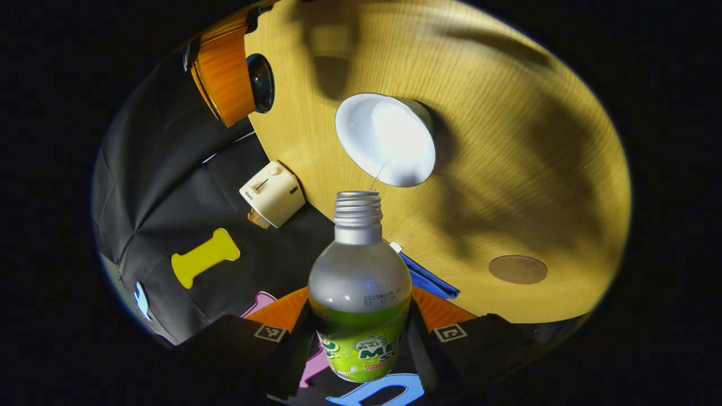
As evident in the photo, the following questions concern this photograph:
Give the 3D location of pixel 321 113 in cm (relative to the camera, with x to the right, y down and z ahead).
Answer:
(-5.7, -13.7, 20.4)

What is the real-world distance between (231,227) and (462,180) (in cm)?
69.9

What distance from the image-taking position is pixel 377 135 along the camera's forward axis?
137 millimetres

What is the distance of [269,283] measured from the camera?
1.419 feet

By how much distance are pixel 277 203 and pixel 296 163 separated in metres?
0.15

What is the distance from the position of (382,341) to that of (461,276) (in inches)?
12.90

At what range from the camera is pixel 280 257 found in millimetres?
502

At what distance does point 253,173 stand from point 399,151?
28.75 inches

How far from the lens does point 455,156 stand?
0.456 ft

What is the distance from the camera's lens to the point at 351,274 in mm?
83

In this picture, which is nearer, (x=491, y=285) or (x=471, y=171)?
(x=471, y=171)

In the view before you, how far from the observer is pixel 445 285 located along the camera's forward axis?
402 millimetres

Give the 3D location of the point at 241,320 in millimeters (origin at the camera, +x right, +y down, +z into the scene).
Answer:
(-66, 70, 61)

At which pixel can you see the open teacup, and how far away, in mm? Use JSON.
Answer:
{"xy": [386, 139], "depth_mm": 137}

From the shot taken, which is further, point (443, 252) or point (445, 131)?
point (443, 252)

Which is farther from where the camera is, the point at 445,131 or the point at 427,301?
the point at 445,131

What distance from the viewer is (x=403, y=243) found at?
385 mm

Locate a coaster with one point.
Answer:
[518,269]

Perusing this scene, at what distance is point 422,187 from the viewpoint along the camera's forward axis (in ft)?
0.69
